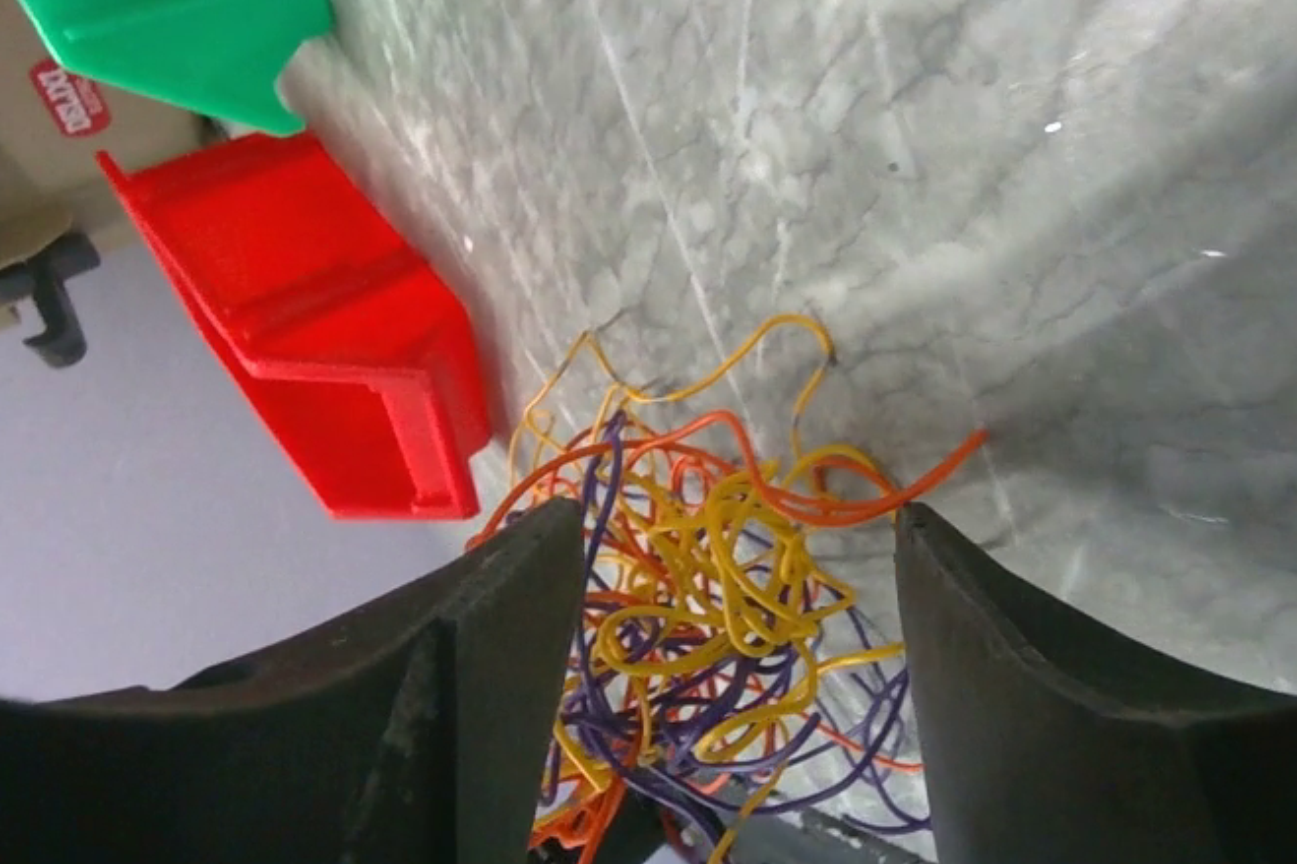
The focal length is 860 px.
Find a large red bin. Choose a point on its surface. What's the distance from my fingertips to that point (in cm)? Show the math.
Where the fingertips would meet: pixel (736, 509), depth ≈ 14.9 cm
Large red bin: pixel (333, 325), depth ≈ 32.3 cm
Ahead = object depth - fingertip depth = 32.3 - 14.9 = 17.4 cm
Right of the fingertips ≈ -16.0 cm
Down from the fingertips ≈ -4.8 cm
Distance = √(ahead² + right² + down²) = √(17.4² + (-16.0)² + (-4.8)²) = 24.1 cm
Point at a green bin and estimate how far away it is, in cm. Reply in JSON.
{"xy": [178, 16], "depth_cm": 24.7}
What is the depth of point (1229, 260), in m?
0.103
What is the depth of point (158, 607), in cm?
69.0
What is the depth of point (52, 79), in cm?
41.9
